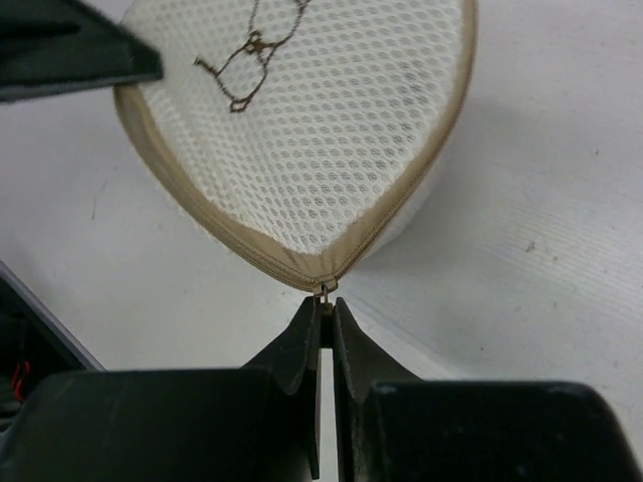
> Is the surface at (521, 55) farther from the camera than the surface at (324, 389), or is it the other way around?
The surface at (521, 55).
> Along the viewing direction, how far away is the surface at (266, 299)? Roughly is fine. Don't use digits.
Thirty-one centimetres.
> Estimate depth: the surface at (516, 145). Roughly is fine. Don't use digits.
Twenty-four centimetres.
